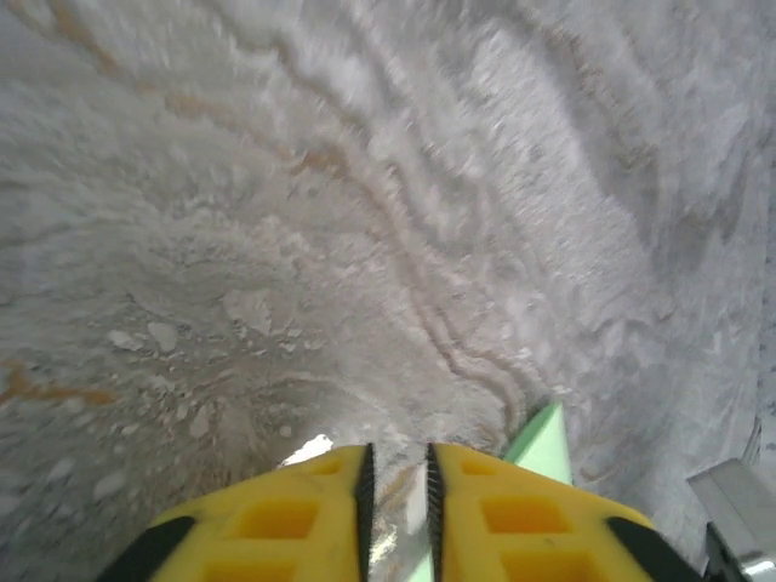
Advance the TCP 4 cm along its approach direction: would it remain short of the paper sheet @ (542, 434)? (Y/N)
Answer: Y
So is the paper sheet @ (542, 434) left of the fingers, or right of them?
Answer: right
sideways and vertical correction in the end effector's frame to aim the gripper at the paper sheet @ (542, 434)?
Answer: right 4.9 cm; down 4.2 cm
